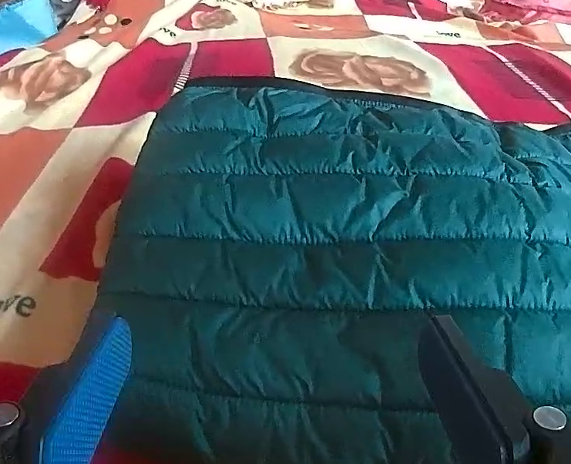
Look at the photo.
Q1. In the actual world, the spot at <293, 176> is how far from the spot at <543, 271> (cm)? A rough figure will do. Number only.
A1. 14

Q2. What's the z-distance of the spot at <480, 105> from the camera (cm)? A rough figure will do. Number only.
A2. 55

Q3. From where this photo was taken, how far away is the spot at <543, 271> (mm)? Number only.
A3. 201

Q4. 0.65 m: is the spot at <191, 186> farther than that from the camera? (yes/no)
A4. no

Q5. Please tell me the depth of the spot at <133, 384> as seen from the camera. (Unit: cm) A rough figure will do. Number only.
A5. 19

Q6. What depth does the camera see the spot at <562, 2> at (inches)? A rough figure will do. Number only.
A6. 38

